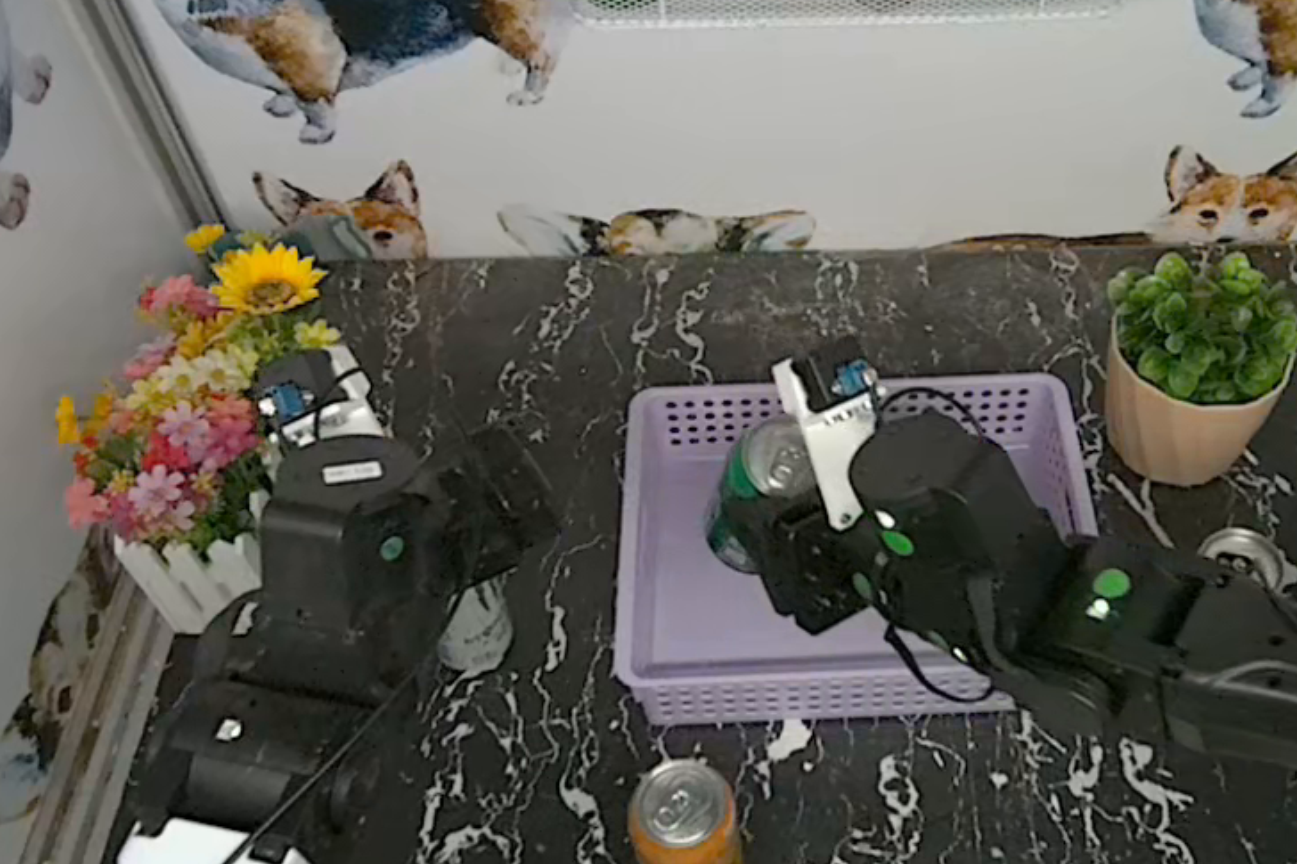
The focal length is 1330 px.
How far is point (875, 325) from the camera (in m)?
1.196
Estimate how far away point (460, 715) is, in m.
0.955
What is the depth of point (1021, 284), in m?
1.228
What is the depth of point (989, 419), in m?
1.074
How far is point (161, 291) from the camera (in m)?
0.972
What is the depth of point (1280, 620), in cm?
54.1
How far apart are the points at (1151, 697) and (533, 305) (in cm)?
79.8
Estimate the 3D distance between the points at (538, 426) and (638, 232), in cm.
23.5
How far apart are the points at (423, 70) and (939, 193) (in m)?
0.472
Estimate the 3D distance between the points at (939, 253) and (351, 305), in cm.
54.6
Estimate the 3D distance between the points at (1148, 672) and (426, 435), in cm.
74.2
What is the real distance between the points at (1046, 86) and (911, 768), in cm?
58.4
